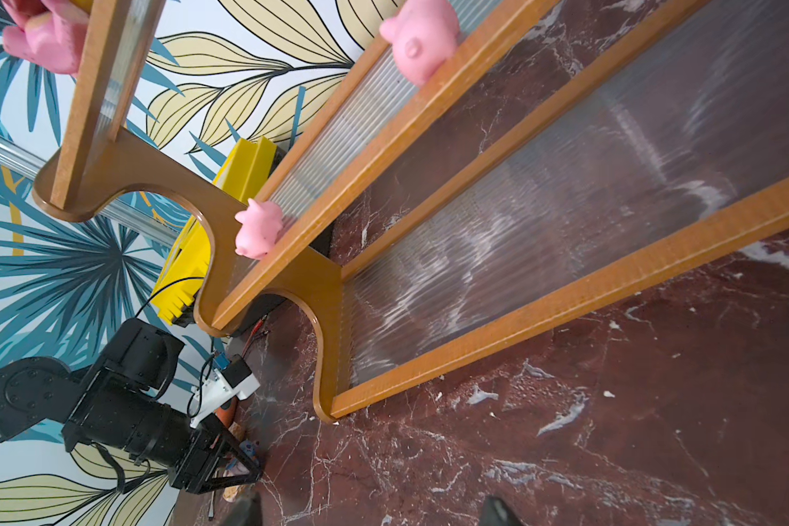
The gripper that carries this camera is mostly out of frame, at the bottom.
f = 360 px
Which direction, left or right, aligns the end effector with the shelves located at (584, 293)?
right
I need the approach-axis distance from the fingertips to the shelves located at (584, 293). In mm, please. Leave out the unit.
139
